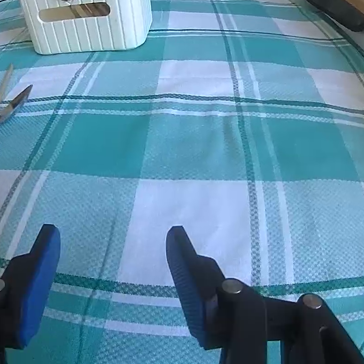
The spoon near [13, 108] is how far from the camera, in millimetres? Approx. 246 millimetres.
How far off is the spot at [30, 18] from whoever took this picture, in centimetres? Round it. Approx. 28 centimetres.
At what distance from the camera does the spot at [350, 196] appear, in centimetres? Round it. Approx. 19 centimetres.
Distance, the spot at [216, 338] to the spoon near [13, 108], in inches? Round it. Approx. 11 inches.
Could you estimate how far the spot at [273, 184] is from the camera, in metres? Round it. Approx. 0.20 metres.
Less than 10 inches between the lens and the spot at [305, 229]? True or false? True.
